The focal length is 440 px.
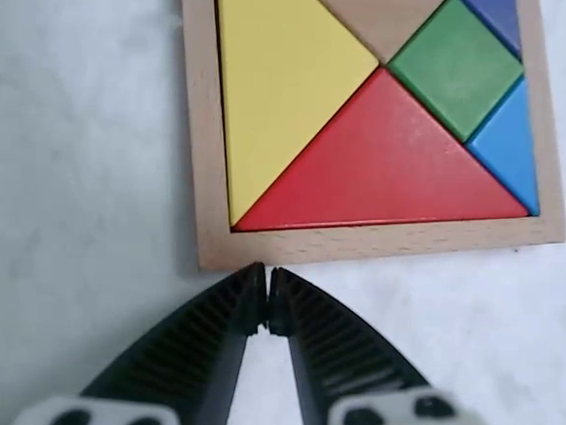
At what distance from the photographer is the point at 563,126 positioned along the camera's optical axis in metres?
0.163

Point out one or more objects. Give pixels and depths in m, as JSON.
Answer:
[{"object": "red triangle", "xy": [382, 162], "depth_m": 0.143}, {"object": "blue triangle", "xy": [513, 148], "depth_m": 0.150}, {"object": "tan triangle", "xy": [382, 12], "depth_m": 0.144}, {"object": "tray", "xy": [382, 242], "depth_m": 0.142}, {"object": "green square", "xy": [455, 65], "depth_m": 0.148}, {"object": "yellow triangle", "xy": [275, 85], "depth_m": 0.138}]

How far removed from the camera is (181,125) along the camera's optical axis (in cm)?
13.3

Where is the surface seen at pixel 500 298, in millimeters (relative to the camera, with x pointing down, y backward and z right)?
(31, -156, 78)

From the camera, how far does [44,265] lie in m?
0.125

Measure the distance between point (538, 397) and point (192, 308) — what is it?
0.132 m

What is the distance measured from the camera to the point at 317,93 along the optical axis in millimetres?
140

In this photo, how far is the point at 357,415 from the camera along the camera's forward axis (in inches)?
2.91

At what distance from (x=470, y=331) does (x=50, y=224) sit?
14.0 centimetres

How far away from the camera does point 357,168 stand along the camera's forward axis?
14.1 centimetres

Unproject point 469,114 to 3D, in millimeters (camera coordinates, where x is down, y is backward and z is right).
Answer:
(-33, -148, 63)

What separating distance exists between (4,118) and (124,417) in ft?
0.309

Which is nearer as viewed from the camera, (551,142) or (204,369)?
(204,369)

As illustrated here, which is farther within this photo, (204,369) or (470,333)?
(470,333)

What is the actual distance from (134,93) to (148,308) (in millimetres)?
63

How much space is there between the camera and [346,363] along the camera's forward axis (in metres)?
0.091

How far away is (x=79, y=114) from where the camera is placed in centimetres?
12.8
